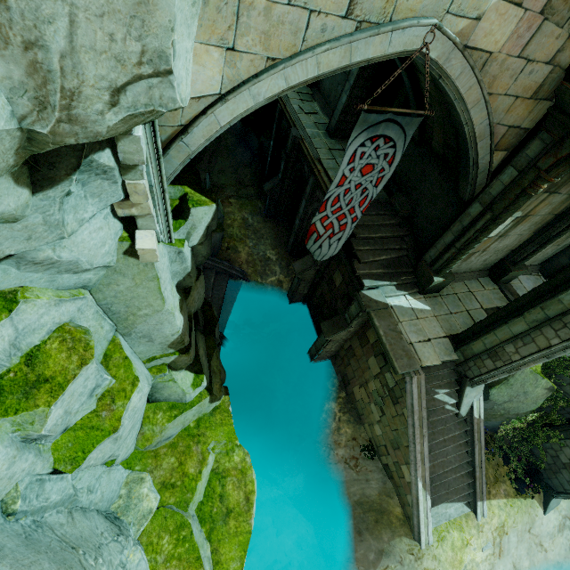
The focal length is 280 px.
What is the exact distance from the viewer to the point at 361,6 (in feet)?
14.5

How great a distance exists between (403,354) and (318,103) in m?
14.6

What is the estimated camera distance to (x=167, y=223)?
20.8 feet

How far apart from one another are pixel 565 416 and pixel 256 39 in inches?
672

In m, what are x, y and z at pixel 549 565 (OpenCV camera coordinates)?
(10.42, 11.08, 11.24)

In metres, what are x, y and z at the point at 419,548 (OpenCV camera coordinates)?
(4.49, 8.77, 9.49)

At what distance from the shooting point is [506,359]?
831cm

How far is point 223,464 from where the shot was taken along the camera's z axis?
877 cm

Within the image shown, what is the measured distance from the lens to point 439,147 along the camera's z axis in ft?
32.5

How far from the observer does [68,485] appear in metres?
5.30

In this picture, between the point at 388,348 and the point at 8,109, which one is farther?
the point at 388,348

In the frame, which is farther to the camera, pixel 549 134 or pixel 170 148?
pixel 549 134

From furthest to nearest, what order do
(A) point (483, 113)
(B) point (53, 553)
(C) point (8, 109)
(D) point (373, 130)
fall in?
(A) point (483, 113)
(D) point (373, 130)
(B) point (53, 553)
(C) point (8, 109)

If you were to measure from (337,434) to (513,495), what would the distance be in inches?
274

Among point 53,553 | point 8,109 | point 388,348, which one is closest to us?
point 8,109

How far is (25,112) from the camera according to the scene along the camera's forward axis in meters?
2.40

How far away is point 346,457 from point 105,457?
9199 millimetres

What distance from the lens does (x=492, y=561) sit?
34.1 feet

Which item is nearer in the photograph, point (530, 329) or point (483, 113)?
point (483, 113)

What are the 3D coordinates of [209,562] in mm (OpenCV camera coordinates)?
(-1927, 7103, 7297)

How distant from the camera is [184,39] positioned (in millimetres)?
2520

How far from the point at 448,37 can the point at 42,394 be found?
900cm

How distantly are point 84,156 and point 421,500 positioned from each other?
1263cm
